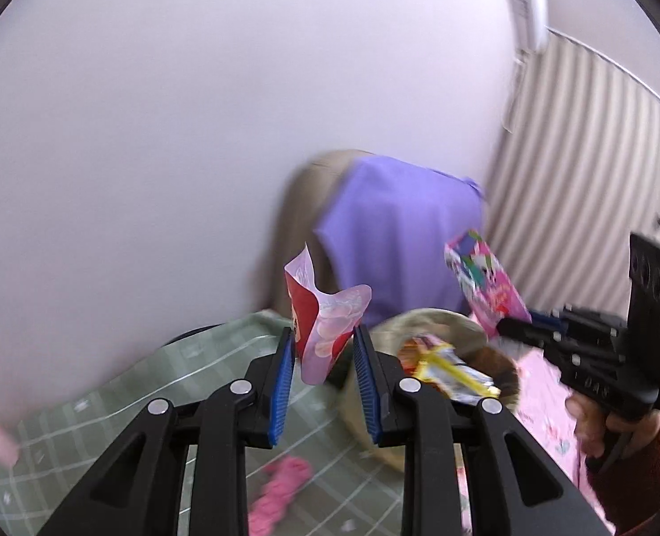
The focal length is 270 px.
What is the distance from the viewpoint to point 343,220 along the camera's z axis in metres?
0.36

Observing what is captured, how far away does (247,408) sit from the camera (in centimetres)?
7.3

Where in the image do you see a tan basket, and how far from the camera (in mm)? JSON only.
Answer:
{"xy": [455, 324], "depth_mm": 380}

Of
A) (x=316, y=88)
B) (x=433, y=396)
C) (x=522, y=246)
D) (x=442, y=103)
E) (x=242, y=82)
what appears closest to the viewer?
(x=433, y=396)

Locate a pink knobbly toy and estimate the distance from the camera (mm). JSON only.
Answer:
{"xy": [279, 489], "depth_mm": 231}

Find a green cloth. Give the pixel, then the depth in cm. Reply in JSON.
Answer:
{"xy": [219, 355], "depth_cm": 33.5}

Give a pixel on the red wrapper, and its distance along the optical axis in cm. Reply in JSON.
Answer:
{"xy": [324, 324], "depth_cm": 12.9}

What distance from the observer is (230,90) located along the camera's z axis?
9.05 inches

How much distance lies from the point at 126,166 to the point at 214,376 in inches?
10.58

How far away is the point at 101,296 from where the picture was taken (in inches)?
8.42

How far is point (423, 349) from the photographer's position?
36.1 centimetres

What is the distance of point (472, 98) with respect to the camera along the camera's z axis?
2.340 ft

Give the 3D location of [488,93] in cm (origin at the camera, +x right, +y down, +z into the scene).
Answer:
(67.3, -73.8, 83.3)

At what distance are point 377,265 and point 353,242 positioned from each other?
50 mm

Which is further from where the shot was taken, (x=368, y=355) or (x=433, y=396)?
(x=368, y=355)

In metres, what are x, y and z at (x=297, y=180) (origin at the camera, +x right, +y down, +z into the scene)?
(-0.044, -0.119, 0.358)

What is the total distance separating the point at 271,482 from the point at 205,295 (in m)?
0.25

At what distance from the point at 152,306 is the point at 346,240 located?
10.29 inches

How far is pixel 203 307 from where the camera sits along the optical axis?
33.0 cm

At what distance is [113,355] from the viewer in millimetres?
243

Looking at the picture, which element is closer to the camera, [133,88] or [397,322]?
[133,88]
